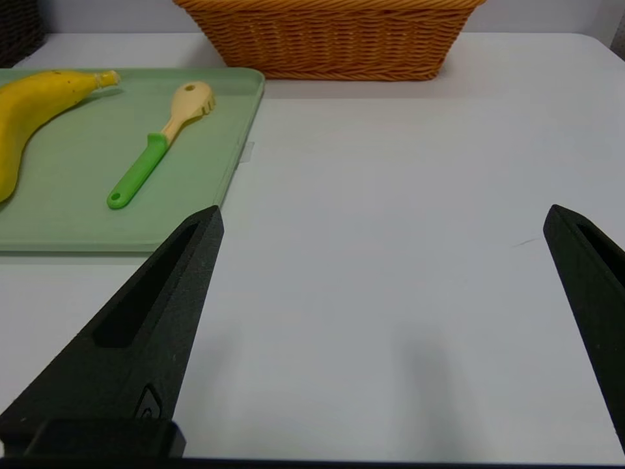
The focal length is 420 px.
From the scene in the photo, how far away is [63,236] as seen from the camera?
0.935 feet

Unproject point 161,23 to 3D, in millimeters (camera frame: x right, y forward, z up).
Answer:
(-206, 595, 289)

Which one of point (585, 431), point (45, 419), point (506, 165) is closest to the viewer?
point (45, 419)

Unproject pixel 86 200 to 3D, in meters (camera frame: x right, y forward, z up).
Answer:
(-0.160, 0.312, 0.024)

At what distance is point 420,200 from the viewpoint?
0.292 meters

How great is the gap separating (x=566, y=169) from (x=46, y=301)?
36.1cm

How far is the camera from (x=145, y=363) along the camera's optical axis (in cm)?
7.5

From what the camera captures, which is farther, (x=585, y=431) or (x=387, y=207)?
(x=387, y=207)

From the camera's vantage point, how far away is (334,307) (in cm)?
23.0

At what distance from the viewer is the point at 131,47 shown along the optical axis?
1.841 ft

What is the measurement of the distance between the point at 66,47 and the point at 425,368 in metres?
0.611

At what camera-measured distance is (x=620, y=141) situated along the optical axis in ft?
1.103

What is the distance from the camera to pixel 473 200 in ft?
0.951

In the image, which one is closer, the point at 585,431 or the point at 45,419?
the point at 45,419

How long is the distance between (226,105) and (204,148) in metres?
0.077

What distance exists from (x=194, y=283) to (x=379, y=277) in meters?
0.157

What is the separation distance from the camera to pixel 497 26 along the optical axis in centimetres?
53.7

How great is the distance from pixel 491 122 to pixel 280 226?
221 mm

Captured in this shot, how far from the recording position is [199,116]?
388mm

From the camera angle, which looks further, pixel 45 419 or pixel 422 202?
pixel 422 202

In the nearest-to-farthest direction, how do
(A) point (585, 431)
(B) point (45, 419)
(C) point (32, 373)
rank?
1. (B) point (45, 419)
2. (A) point (585, 431)
3. (C) point (32, 373)

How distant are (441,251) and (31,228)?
26.7 cm

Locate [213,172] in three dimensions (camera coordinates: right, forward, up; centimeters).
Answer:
(-7.5, 32.8, 4.7)
